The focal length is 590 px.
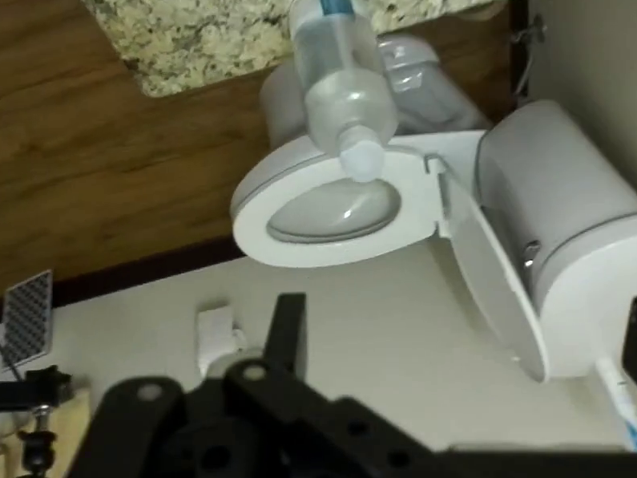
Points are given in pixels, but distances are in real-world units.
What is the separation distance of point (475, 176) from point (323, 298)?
0.607 meters

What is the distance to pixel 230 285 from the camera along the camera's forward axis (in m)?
1.768

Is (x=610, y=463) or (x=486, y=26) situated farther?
(x=486, y=26)

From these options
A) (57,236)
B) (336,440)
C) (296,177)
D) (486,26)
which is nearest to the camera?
(336,440)

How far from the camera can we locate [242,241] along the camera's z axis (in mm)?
1286

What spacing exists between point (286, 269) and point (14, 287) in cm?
88.0

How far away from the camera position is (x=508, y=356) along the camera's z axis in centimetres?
140.4

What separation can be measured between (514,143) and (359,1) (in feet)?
2.314

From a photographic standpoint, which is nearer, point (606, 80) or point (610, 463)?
point (610, 463)

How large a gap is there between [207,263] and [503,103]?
982 mm

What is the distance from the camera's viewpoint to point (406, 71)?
1.330 m

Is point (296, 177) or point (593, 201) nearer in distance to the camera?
point (593, 201)

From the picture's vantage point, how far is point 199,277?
182.0 cm

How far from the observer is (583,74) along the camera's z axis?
1.034 m

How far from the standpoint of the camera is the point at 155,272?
1.875m

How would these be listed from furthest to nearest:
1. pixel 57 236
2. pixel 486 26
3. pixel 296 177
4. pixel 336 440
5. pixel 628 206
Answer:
pixel 57 236 → pixel 486 26 → pixel 296 177 → pixel 628 206 → pixel 336 440

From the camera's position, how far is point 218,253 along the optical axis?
1.850 meters

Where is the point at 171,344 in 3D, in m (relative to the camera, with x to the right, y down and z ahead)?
(-0.418, 0.302, 1.710)

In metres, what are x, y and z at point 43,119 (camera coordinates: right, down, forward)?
(-0.646, -0.281, 1.446)

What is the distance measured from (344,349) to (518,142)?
74.8cm

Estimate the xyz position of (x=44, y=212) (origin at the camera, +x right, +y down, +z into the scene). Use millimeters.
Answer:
(-757, -72, 1696)

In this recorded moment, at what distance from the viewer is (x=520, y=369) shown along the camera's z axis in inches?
54.36

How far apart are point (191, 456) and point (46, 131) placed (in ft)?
5.029
